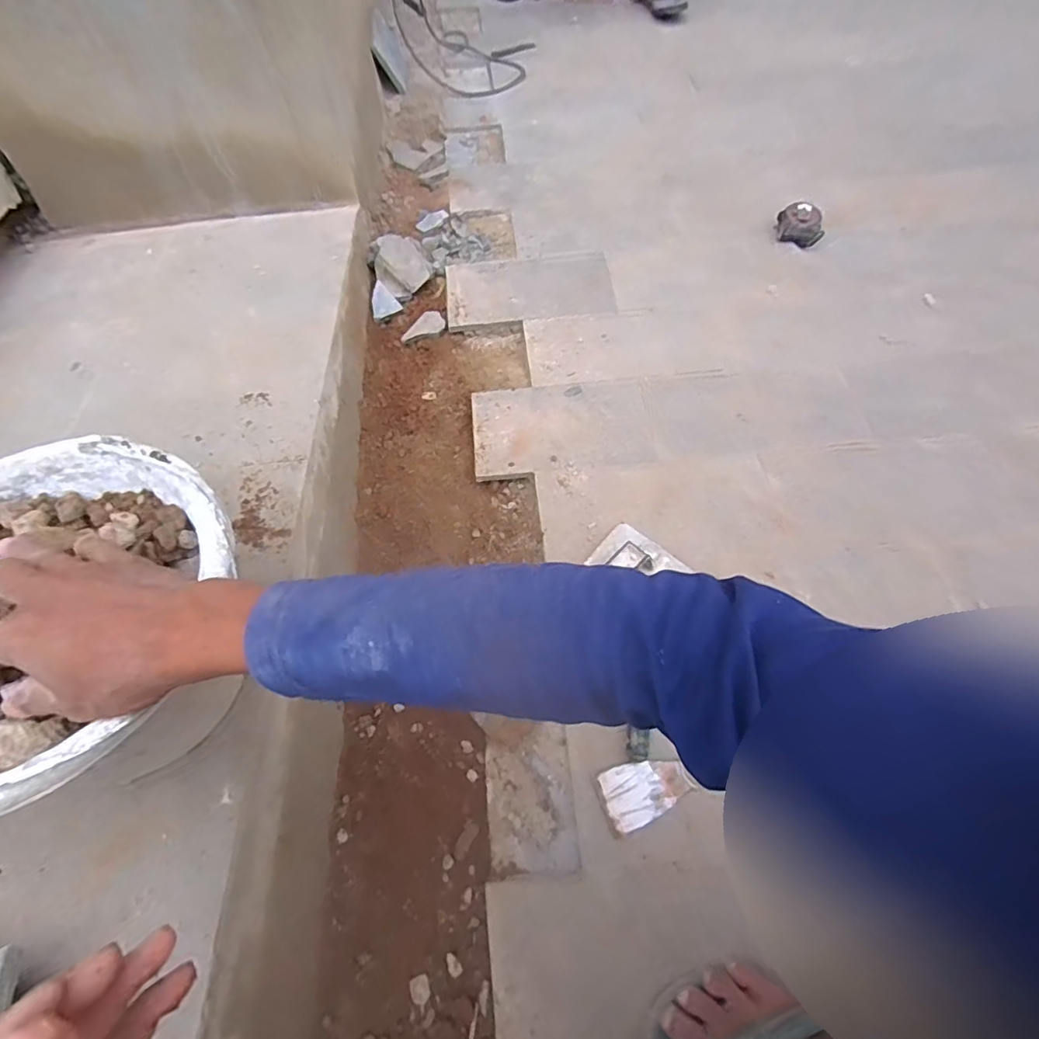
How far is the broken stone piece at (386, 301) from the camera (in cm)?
94.3
